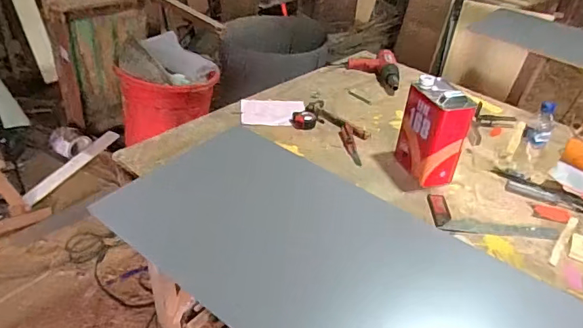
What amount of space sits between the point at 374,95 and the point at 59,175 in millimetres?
1734

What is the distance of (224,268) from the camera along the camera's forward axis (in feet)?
4.485

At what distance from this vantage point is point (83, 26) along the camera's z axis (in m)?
2.581

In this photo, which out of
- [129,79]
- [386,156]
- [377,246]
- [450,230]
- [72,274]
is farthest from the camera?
[129,79]

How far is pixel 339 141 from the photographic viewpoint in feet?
4.758

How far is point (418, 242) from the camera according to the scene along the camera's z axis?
1.187 m

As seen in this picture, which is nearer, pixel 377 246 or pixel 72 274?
pixel 377 246

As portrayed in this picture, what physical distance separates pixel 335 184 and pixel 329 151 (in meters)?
0.124

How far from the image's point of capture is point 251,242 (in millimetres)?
1372

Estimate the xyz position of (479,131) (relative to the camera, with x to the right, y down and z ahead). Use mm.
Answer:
(635, -109, 1556)

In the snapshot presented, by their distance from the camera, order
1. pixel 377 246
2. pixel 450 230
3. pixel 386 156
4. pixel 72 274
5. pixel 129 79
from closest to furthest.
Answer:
pixel 450 230 < pixel 377 246 < pixel 386 156 < pixel 72 274 < pixel 129 79

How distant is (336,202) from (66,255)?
1430mm

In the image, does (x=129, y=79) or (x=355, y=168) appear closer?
(x=355, y=168)

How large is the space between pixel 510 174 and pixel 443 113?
0.365 metres

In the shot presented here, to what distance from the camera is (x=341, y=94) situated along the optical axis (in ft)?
5.742

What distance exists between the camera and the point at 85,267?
2043 mm

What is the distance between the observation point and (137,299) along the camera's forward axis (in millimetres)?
1906

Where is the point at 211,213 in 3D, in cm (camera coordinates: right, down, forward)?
(-24.0, 14.7, 137.5)

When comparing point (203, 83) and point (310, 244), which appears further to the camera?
point (203, 83)

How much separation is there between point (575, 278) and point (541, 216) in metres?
0.231

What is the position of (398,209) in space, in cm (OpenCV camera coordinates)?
(28.7, 12.0, 123.3)

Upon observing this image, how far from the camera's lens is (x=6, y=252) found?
2147mm

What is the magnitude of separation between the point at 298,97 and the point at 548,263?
0.976 metres
